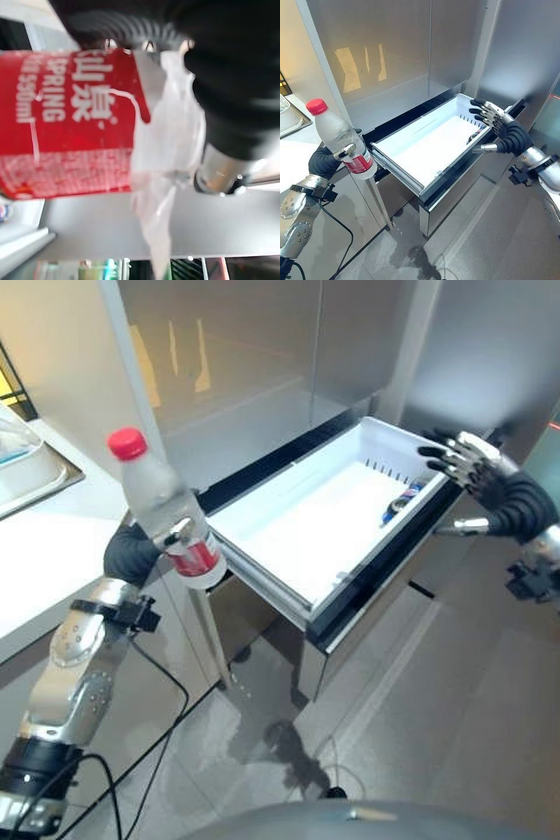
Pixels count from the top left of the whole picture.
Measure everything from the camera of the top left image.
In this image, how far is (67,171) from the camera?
0.269ft

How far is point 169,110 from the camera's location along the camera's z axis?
0.078 m

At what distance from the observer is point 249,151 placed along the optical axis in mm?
68

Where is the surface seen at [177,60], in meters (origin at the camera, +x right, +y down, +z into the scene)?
(0.017, -0.035, 0.081)

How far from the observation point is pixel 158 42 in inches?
3.21

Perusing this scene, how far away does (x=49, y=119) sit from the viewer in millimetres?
79

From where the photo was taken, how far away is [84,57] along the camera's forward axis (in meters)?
0.083

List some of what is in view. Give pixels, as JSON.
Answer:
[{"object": "bottle", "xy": [57, 123]}]

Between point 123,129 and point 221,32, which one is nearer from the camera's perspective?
point 221,32

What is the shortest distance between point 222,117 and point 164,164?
3.4 centimetres

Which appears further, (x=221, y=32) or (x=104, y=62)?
(x=104, y=62)

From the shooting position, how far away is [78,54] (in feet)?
0.279

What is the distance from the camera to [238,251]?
70.8 cm

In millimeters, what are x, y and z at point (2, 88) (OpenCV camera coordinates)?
(-52, -19, 75)

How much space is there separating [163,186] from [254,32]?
0.215 feet

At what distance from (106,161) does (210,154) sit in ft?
0.154
